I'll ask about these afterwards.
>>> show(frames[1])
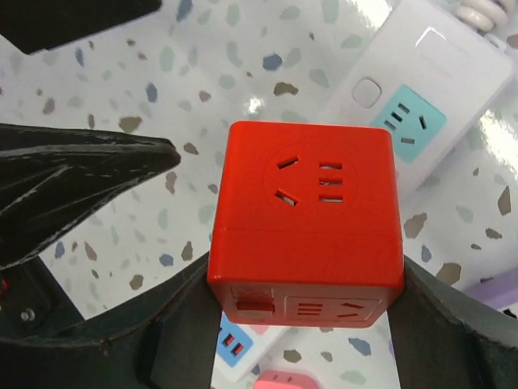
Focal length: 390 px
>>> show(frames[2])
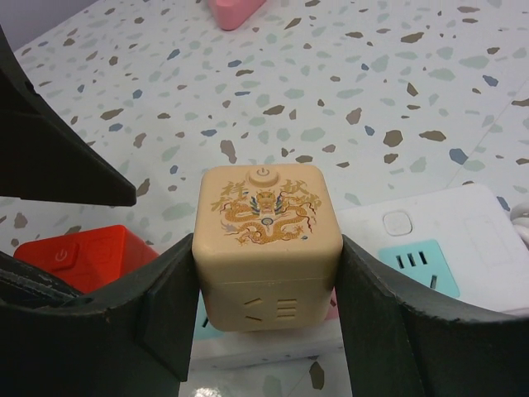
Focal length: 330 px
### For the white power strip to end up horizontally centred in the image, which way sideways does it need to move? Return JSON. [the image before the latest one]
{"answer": "left"}

